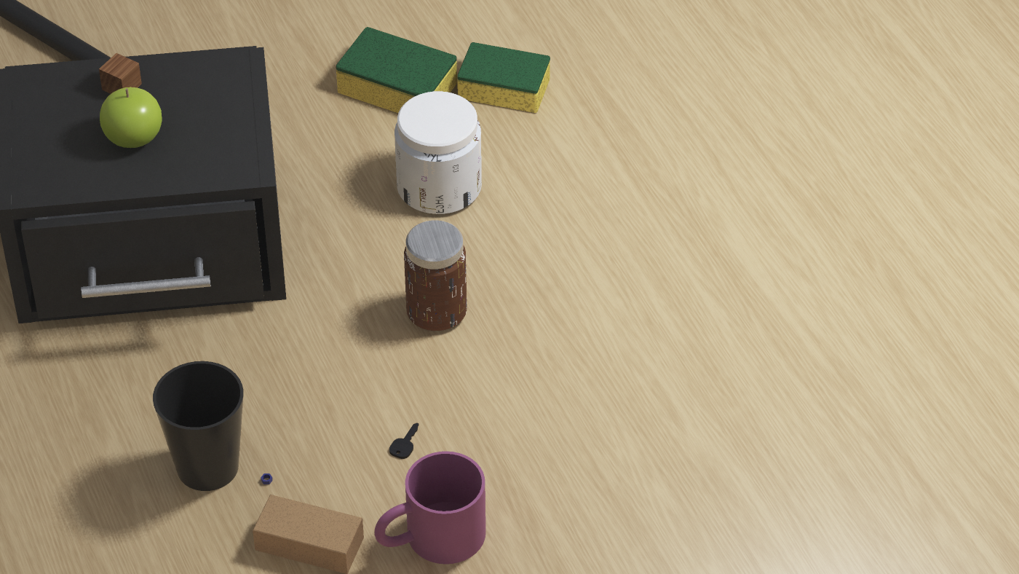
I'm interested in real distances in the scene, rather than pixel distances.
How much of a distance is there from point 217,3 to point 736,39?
1.930 ft

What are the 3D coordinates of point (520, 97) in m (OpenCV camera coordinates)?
(0.012, -0.204, 2.900)

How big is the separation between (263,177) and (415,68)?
13.54 inches

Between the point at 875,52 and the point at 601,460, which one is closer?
the point at 601,460

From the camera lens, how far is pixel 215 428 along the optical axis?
2.48 metres

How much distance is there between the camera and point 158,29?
3.01 meters

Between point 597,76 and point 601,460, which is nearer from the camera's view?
point 601,460

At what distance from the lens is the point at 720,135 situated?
2889 millimetres

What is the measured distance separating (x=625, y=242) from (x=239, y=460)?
0.48 m

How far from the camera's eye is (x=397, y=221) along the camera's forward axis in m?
2.80

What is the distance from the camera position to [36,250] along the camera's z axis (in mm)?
2617

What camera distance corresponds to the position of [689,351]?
8.783 feet

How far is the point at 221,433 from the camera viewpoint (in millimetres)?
2489

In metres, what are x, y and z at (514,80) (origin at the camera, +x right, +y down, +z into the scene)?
(0.005, -0.223, 2.897)

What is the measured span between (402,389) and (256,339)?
0.531 ft

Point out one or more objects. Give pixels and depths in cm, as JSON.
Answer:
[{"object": "sponge", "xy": [504, 77], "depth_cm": 290.0}, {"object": "jar", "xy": [435, 275], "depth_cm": 263.0}]

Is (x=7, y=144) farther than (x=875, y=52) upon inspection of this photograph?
No

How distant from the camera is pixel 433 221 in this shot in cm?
265.2
